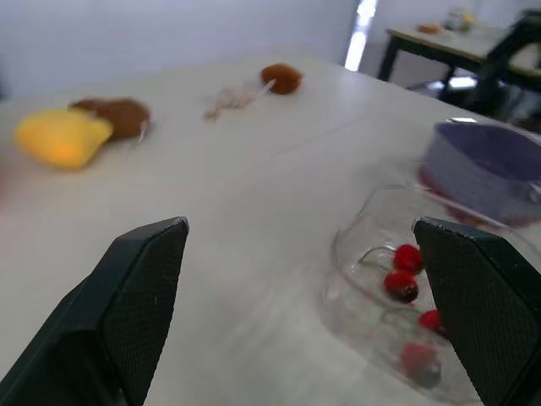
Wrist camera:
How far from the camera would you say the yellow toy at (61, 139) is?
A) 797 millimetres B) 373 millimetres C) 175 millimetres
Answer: B
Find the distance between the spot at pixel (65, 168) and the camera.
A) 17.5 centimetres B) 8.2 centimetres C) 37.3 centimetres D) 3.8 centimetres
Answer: C
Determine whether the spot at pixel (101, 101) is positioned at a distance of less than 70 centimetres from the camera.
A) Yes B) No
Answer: A
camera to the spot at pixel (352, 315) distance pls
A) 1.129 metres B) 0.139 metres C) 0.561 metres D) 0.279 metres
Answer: D
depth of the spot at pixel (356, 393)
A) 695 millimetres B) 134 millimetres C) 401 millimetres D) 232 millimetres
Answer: D
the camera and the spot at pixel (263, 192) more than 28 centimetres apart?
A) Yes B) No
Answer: A
